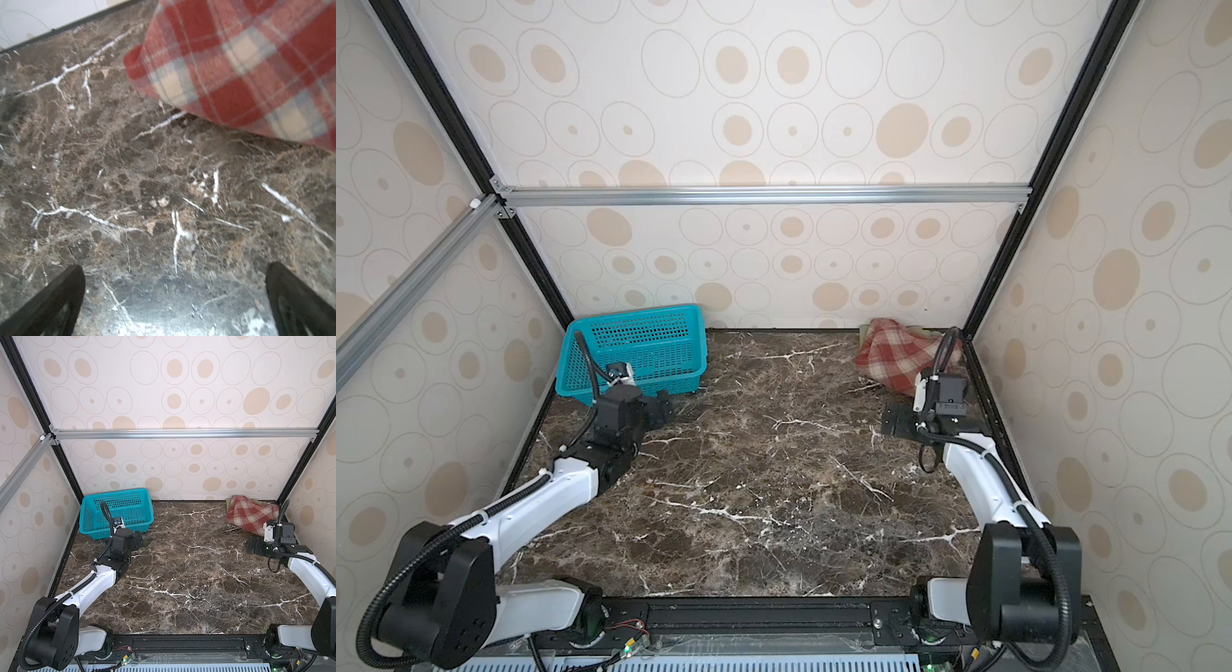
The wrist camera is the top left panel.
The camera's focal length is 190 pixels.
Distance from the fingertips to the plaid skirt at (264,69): 0.199m.
